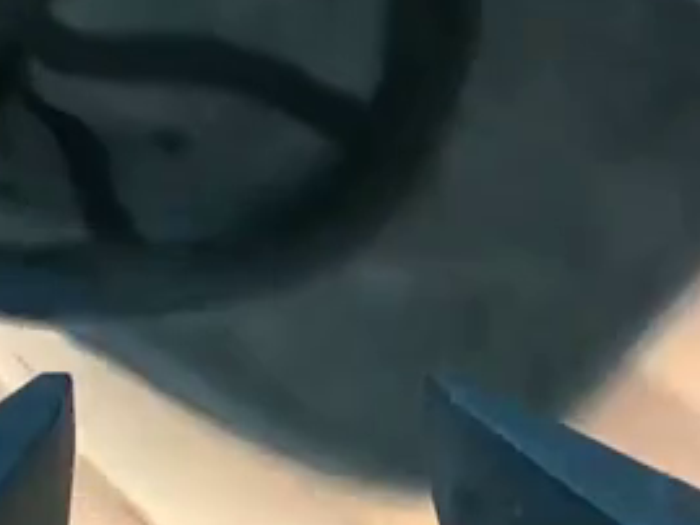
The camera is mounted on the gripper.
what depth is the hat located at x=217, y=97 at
Roughly 24.7 centimeters.
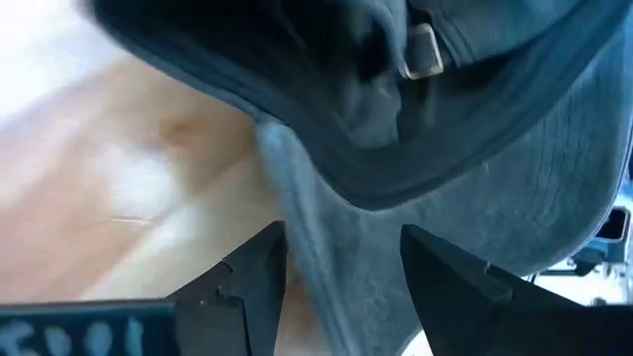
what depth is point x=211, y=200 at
Roughly 9.5 centimeters.
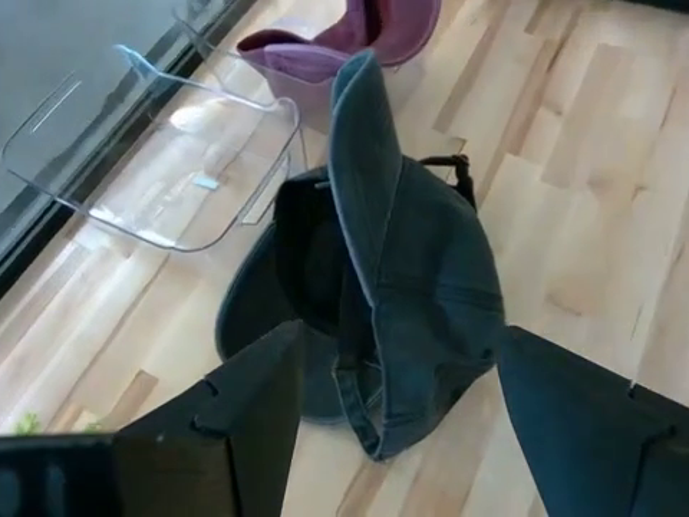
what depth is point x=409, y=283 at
Roughly 29.8 centimeters.
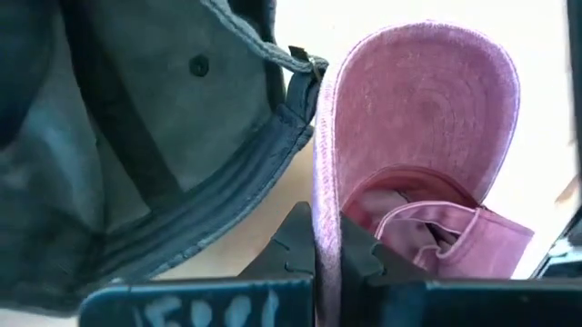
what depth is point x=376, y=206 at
Roughly 15.8 centimeters.
